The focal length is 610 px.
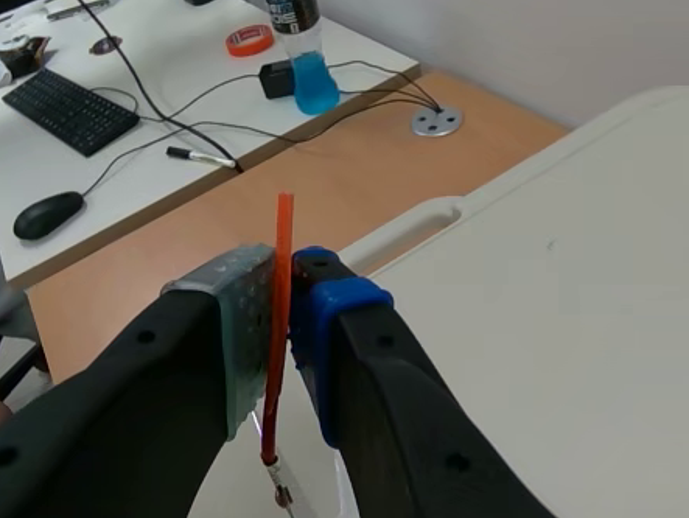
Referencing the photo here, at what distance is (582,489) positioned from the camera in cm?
27.6

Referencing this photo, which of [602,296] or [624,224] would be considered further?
[624,224]

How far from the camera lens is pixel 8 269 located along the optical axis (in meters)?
0.827

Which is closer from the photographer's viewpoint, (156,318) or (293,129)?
(156,318)

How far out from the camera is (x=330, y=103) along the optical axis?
3.080ft

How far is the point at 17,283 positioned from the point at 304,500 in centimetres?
68.3

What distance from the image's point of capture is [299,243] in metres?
0.750

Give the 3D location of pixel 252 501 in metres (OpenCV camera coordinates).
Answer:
(-0.045, 0.119, 0.298)

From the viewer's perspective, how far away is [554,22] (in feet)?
2.366

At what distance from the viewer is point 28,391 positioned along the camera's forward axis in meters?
1.630

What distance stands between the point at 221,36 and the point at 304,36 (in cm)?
42.6

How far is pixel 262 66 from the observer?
109.4 cm

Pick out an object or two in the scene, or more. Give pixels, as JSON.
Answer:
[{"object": "orange handle", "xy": [285, 234]}]

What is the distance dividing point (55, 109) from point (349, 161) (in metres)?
0.626

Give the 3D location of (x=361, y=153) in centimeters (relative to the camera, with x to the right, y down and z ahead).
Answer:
(2.4, -14.9, 85.8)

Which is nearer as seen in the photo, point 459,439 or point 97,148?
point 459,439

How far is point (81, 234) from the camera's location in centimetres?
84.5

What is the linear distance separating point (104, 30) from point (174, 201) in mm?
723
